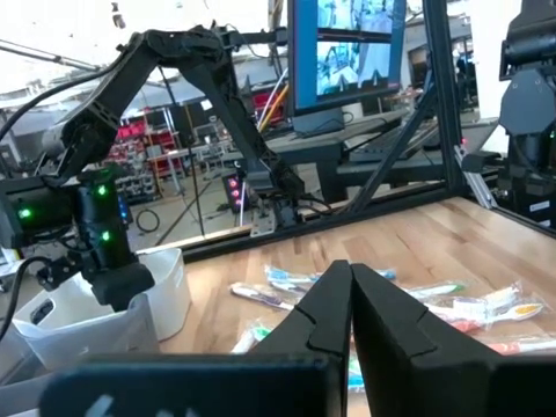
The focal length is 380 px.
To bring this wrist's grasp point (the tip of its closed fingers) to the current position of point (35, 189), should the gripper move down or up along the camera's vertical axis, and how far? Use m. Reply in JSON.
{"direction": "up", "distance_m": 0.040}

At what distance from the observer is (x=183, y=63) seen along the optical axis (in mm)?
622

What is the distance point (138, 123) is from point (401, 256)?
4.265m

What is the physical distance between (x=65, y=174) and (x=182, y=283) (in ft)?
0.671

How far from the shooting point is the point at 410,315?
0.069m

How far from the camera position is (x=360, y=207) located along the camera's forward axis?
2.492 ft

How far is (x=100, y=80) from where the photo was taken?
1.726ft

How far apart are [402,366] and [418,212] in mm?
685

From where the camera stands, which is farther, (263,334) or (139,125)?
(139,125)

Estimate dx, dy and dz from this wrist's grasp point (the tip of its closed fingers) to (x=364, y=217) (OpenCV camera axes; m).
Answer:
(0.154, -0.003, 0.634)

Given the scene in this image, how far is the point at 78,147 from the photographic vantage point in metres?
0.458

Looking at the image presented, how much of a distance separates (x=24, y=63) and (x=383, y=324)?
16.045ft

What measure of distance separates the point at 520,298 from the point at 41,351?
21.88 inches

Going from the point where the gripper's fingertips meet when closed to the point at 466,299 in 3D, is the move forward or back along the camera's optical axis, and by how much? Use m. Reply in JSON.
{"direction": "forward", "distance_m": 0.276}

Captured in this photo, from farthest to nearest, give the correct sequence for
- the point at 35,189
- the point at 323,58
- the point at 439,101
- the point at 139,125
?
1. the point at 139,125
2. the point at 323,58
3. the point at 439,101
4. the point at 35,189

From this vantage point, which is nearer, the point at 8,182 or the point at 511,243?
the point at 8,182

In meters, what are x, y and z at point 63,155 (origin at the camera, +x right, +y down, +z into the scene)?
(-0.243, -0.060, 0.452)

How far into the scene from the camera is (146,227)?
148.65 inches

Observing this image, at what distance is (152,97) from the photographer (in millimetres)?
4318

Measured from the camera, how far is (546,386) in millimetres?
33

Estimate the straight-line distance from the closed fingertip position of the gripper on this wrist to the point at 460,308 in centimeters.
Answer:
32.3

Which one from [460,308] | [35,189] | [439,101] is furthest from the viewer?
[439,101]

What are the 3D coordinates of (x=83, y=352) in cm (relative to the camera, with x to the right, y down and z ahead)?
(-23.2, 17.4, 47.1)

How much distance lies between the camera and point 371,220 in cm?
72.4

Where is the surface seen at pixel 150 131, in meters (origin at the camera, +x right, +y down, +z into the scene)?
(-1.394, -0.849, 4.283)

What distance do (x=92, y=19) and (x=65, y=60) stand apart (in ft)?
1.635

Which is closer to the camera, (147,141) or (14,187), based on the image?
(14,187)
